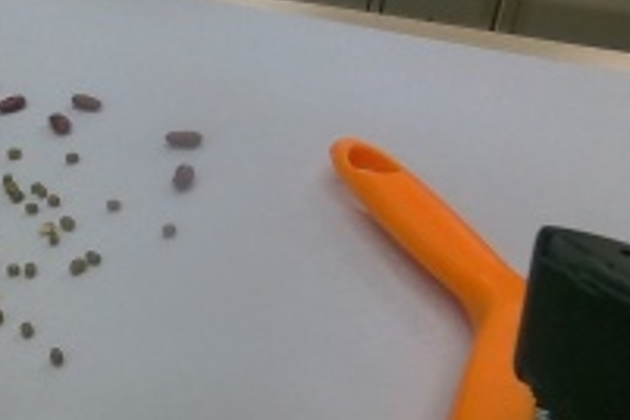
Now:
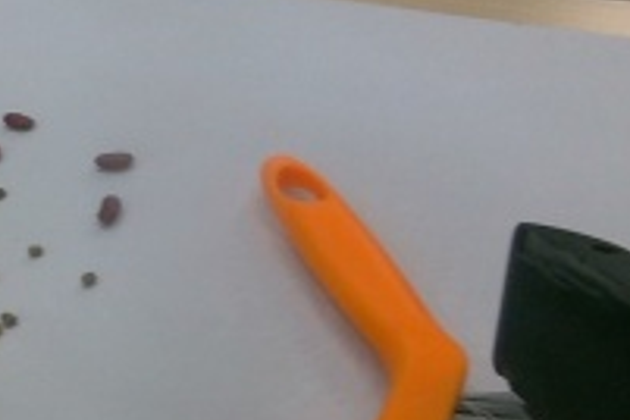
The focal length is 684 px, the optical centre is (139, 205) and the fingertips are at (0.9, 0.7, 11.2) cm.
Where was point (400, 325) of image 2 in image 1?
[482, 273]
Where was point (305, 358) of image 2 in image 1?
[387, 306]
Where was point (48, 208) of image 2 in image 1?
[123, 172]
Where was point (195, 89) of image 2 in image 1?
[255, 87]
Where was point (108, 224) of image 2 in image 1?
[183, 188]
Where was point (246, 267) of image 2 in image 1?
[321, 229]
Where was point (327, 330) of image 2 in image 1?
[405, 284]
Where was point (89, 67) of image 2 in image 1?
[150, 64]
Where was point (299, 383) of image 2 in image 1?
[383, 326]
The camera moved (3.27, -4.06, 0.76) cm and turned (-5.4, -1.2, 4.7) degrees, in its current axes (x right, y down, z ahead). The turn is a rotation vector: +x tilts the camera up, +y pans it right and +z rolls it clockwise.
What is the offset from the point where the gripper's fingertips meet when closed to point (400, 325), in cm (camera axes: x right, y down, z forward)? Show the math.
In image 1: (482, 273)
Lens distortion: small
Without the rotation = (482, 273) rotated by (5.4, 1.2, -4.7) degrees = (501, 180)
Parallax in y = 180 - 325 = -145 px
Pixels from centre = 180 - 205 = -25 px
Depth = (focal length * move down - pixels from centre * move ahead) / parallax = (684 * (-4.06) - (-25) * 0.76) / (-145) = (-2777.04 - (-19)) / (-145) = -2758.04 / (-145) = 19.0 cm
Right of the camera = (x - centre x) * depth / focal length = (400 - 139) * 19.0 / 684 = 7.2 cm
Down from the camera = (y - centre y) * depth / focal length = (325 - 205) * 19.0 / 684 = 3.3 cm
Offset = (right, down, depth) - fingertips = (7.2, 3.3, 19.0) - (0.9, 0.7, 11.2) = (6.3, 2.6, 7.8) cm
Between the fingers? no
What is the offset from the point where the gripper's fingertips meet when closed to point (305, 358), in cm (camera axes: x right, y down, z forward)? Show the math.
In image 1: (387, 306)
Lens distortion: small
Without the rotation = (387, 306) rotated by (5.4, 1.2, -4.7) degrees = (406, 220)
Parallax in y = 220 - 358 = -138 px
Pixels from centre = 220 - 205 = 15 px
Depth = (focal length * move down - pixels from centre * move ahead) / parallax = (684 * (-4.06) - 15 * 0.76) / (-138) = (-2777.04 - 11.4) / (-138) = -2788.44 / (-138) = 20.2 cm
Right of the camera = (x - centre x) * depth / focal length = (305 - 139) * 20.2 / 684 = 4.9 cm
Down from the camera = (y - centre y) * depth / focal length = (358 - 205) * 20.2 / 684 = 4.5 cm
Offset = (right, down, depth) - fingertips = (4.9, 4.5, 20.2) - (0.9, 0.7, 11.2) = (4.0, 3.8, 9.0) cm
Between the fingers? no
